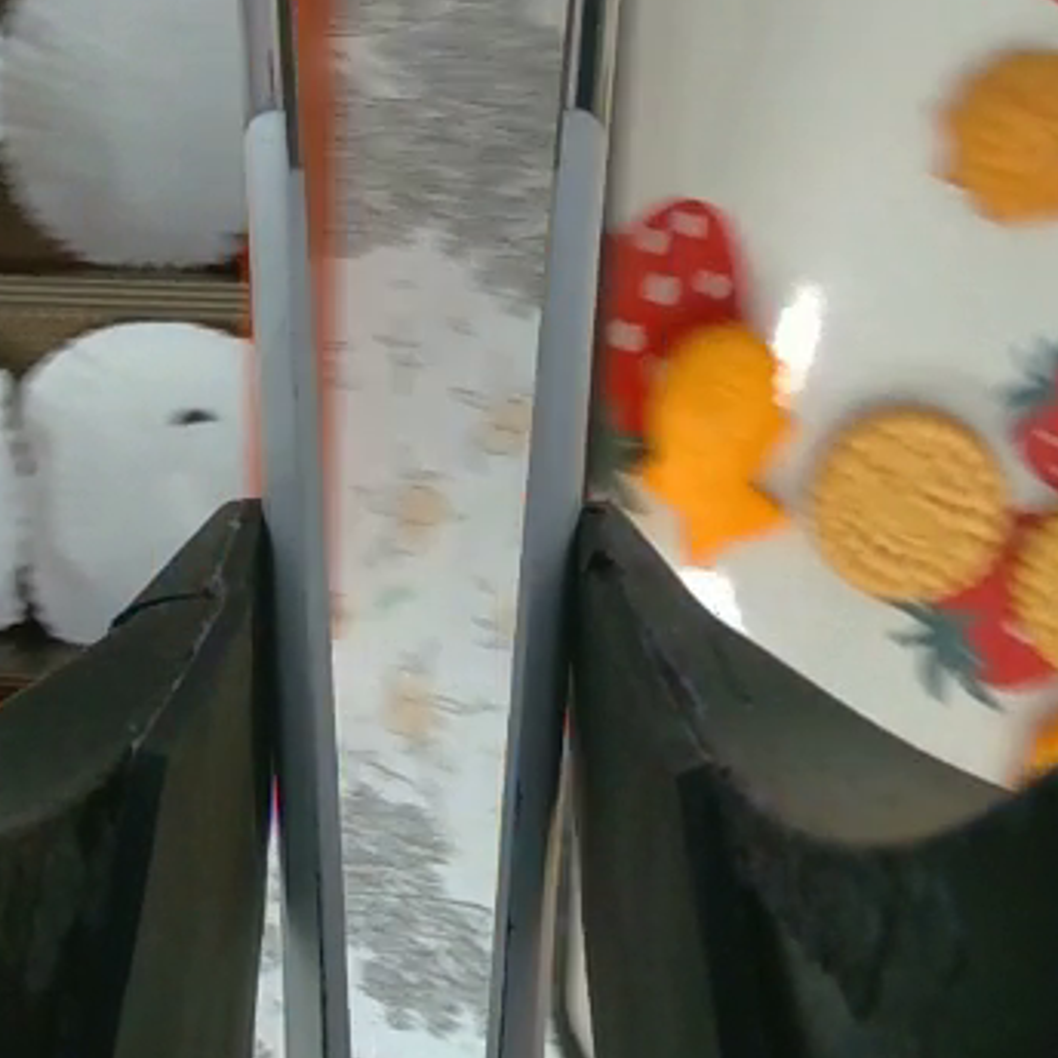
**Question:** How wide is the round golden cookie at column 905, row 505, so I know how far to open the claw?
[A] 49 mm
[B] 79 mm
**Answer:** [A]

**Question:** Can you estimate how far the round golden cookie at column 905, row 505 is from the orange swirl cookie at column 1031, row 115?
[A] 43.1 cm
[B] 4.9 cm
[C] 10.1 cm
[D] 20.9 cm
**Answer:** [C]

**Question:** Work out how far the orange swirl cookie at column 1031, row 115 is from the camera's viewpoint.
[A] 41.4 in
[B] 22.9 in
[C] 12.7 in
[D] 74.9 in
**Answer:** [C]

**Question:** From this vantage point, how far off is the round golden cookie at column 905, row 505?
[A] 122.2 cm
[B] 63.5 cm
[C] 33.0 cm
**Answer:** [C]

